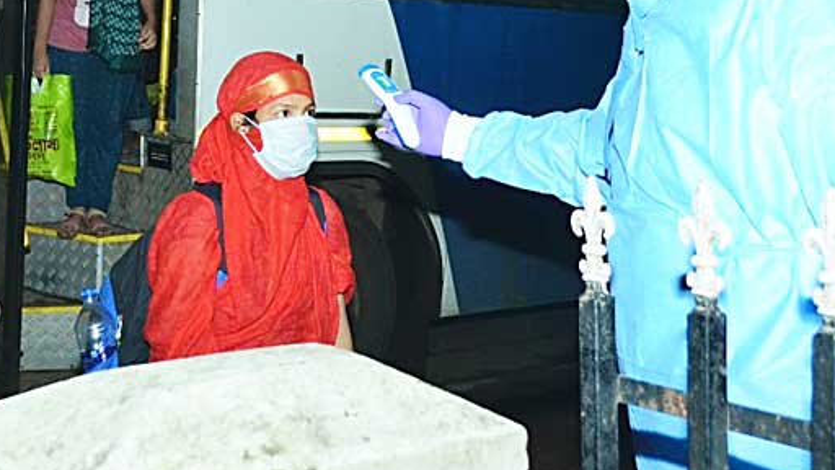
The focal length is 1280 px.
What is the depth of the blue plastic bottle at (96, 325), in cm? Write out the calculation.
Edges: (95, 286), (103, 370)
Actual size ~ 26.3 cm
Size in pixels = sqrt((103 - 95)**2 + (370 - 286)**2) = 84 px
Depth = focal length * actual size / size in pixels = 1280 * 26.3 / 84 = 400.8 cm
